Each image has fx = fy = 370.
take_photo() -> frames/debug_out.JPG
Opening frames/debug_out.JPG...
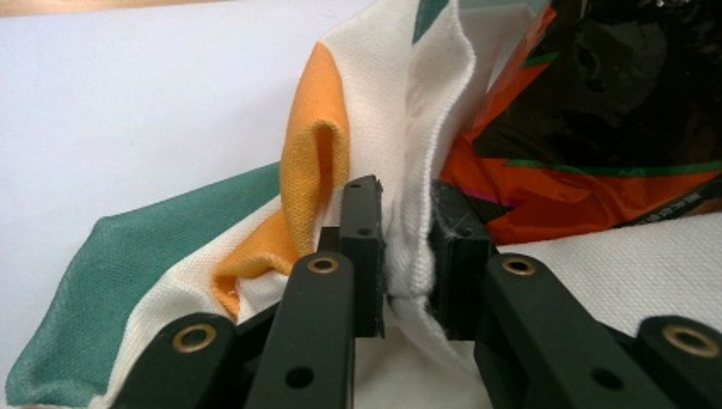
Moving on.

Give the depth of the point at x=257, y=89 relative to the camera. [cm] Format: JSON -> {"answer_cm": 21.0}
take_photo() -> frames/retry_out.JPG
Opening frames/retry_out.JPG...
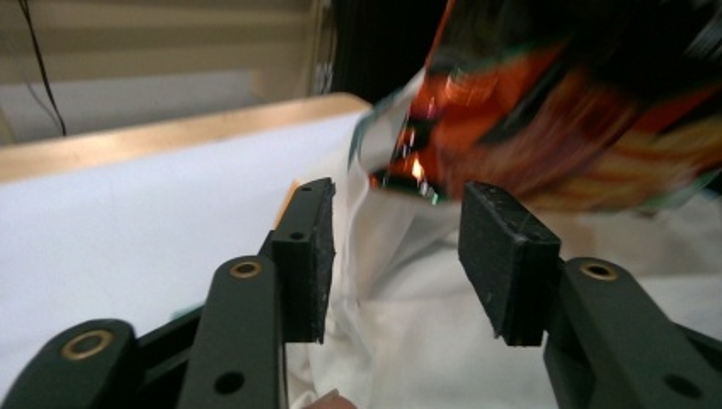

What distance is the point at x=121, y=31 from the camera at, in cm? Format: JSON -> {"answer_cm": 122.0}
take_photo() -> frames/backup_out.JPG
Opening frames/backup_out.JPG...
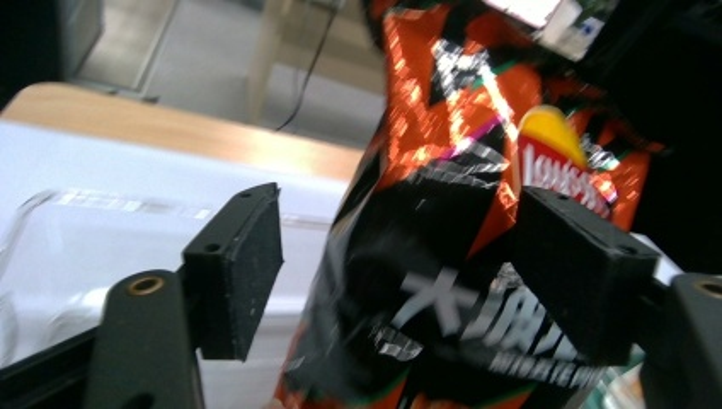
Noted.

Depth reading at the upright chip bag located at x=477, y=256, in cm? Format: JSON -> {"answer_cm": 10.9}
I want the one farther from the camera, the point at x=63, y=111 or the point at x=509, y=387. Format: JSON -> {"answer": "point at x=63, y=111"}
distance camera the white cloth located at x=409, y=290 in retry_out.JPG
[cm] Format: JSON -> {"answer_cm": 24.9}
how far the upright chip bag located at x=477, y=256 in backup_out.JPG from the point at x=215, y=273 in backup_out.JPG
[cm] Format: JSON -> {"answer_cm": 7.3}
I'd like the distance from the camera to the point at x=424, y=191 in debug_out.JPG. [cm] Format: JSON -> {"answer_cm": 9.2}
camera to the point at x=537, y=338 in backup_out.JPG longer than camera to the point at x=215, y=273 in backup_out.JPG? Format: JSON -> {"answer": true}
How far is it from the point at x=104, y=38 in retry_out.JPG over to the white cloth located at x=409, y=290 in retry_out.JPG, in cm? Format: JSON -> {"answer_cm": 142.3}
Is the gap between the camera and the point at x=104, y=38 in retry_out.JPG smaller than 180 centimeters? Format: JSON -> {"answer": true}
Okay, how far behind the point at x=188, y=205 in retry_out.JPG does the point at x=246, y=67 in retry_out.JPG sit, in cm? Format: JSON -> {"answer_cm": 130.6}
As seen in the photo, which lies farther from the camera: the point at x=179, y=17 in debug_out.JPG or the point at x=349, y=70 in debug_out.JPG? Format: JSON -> {"answer": "point at x=179, y=17 in debug_out.JPG"}
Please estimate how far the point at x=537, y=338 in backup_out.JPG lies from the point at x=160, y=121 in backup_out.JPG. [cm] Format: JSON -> {"answer_cm": 35.2}
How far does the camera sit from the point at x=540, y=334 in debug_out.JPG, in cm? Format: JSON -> {"answer_cm": 5.6}
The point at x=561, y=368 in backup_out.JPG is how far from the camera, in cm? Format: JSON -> {"answer_cm": 12.7}
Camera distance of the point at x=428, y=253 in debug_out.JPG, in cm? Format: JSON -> {"answer_cm": 8.6}
